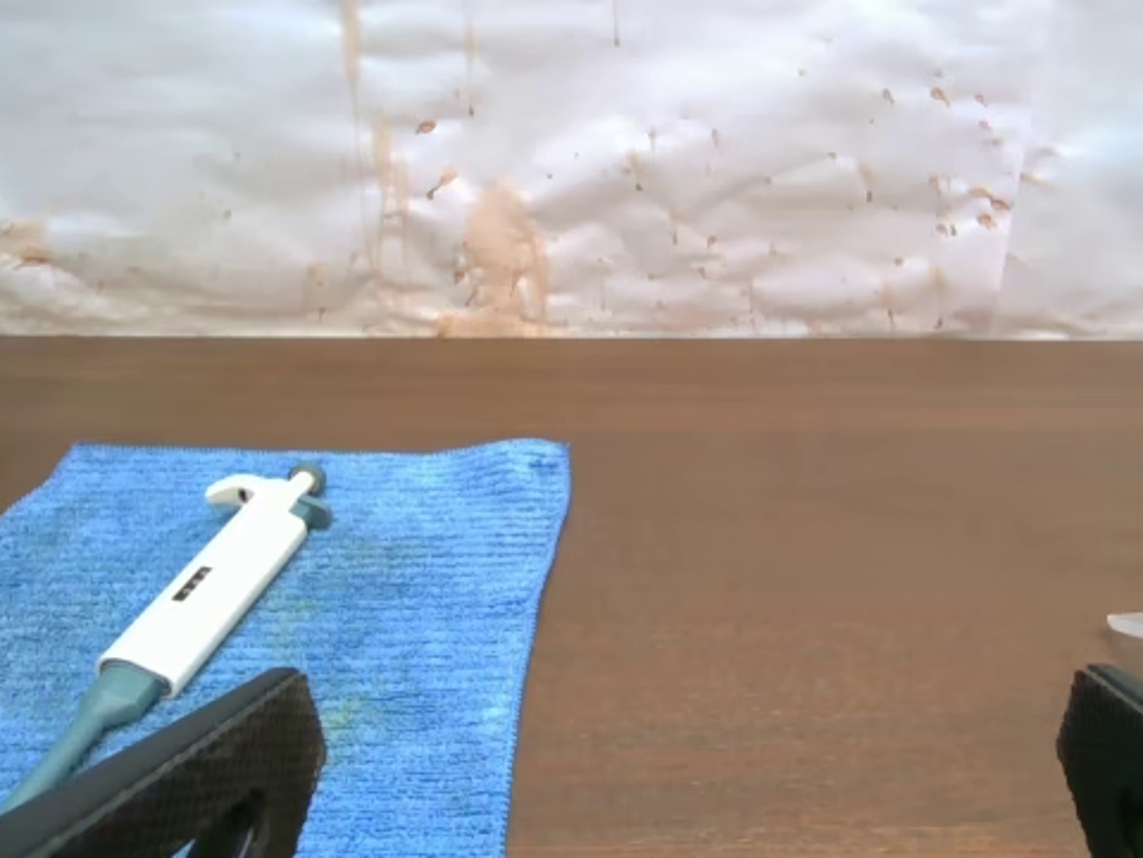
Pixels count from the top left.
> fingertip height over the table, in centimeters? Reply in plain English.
The tips are 17.2 centimetres up.
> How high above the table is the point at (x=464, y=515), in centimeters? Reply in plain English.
Its height is 0.0 centimetres.
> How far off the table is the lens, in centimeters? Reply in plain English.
It's 25.2 centimetres up.
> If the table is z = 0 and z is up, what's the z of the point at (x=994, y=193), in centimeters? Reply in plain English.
It's 11.4 centimetres up.
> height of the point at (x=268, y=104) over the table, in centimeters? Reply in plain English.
Its height is 17.3 centimetres.
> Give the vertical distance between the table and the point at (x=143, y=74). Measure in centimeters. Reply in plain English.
Its height is 19.2 centimetres.
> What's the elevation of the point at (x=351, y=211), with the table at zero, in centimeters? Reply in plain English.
Its height is 9.7 centimetres.
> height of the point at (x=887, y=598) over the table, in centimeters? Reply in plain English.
It's 0.0 centimetres up.
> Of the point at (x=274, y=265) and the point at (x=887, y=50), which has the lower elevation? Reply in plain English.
It's the point at (x=274, y=265).
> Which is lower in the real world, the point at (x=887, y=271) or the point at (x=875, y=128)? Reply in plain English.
The point at (x=887, y=271) is lower.
